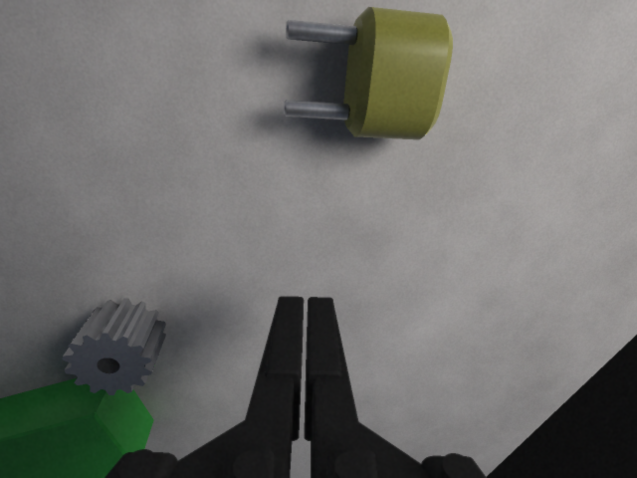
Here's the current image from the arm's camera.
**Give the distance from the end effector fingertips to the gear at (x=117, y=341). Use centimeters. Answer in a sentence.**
Measured at the fingertips, my distance to the gear at (x=117, y=341) is 6.3 centimetres.

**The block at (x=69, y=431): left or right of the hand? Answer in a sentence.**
The block at (x=69, y=431) lies to the gripper's left.

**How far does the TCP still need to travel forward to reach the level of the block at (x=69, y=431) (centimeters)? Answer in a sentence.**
The axial distance from the jaws to the block at (x=69, y=431) is 0.9 centimetres.

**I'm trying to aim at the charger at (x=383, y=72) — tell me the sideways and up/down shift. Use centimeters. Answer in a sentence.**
For the TCP to aim directly at the charger at (x=383, y=72), the required in-plane correction is 2.0 centimetres right and 6.6 centimetres up.

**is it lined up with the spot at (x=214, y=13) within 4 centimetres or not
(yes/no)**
no

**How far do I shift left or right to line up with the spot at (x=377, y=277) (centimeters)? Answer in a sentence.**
The left/right gap between the gripper fingers and the spot at (x=377, y=277) measures 2.8 centimetres right.

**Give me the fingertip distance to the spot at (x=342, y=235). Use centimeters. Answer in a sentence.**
From the end effector fingertips to the spot at (x=342, y=235) it is 4.2 centimetres.

